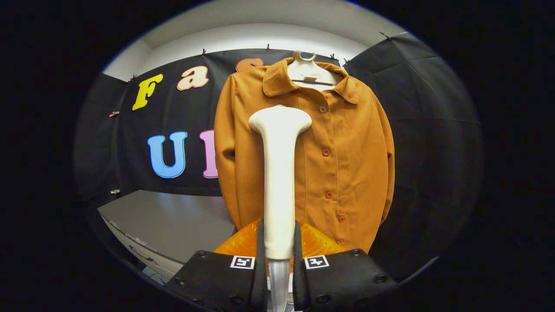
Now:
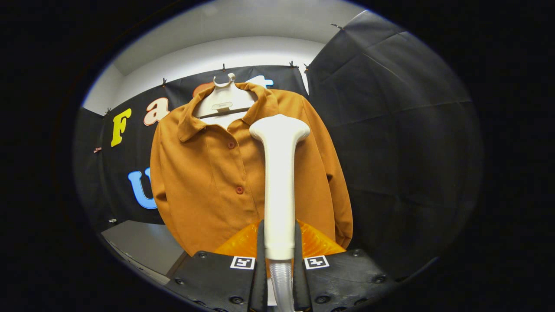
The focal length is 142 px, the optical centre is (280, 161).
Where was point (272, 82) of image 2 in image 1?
hidden
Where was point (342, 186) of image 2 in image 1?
[393, 165]
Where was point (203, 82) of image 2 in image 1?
[247, 57]
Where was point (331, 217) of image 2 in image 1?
[385, 190]
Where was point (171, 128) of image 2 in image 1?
[250, 83]
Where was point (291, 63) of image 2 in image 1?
[332, 55]
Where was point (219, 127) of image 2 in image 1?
[315, 91]
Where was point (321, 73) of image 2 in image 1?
[361, 70]
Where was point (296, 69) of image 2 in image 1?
[336, 62]
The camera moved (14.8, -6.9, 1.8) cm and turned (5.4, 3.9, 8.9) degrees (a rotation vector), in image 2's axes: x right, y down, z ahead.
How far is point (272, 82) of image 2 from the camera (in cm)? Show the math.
Same point in image 1: hidden, so can't triangulate
Estimated depth ≈ 92.1 cm
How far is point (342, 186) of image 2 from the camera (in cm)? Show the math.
Same point in image 1: (393, 165)
Lens distortion: too large to triangulate
Estimated depth ≈ 30.4 cm
